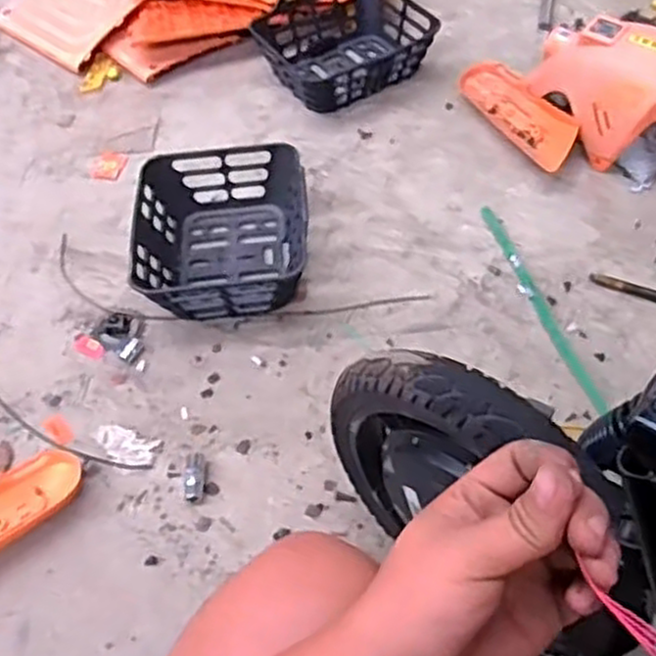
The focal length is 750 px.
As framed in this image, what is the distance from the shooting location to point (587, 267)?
1.30m

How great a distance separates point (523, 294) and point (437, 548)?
100.4 cm

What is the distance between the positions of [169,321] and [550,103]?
2.902ft

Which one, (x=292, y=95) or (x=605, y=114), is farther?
(x=292, y=95)

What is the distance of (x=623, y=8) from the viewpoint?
1825mm

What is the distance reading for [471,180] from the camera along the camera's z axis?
4.858 ft

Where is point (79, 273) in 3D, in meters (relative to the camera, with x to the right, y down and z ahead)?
(-0.455, -0.098, 1.427)

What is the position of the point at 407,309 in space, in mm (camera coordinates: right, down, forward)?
(139, -30, 1277)

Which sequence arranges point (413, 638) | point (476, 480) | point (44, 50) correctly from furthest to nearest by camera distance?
1. point (44, 50)
2. point (476, 480)
3. point (413, 638)

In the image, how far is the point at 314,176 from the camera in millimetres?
1540

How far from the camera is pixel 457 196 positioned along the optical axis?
1.46 meters

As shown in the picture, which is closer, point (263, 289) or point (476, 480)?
point (476, 480)

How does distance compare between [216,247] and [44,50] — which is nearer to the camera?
[216,247]

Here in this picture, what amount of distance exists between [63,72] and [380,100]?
0.79 m

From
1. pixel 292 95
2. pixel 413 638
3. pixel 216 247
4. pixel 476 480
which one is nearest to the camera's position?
pixel 413 638

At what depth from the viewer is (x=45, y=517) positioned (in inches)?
43.01

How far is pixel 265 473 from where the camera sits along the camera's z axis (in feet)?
3.62

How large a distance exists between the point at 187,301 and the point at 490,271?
0.52 m

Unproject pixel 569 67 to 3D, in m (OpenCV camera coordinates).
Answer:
(0.464, -0.497, 1.430)

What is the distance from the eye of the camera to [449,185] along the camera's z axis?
147.8 centimetres

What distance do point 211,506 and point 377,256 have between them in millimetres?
556

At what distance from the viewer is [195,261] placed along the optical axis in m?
1.40

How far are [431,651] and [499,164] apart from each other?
1339mm
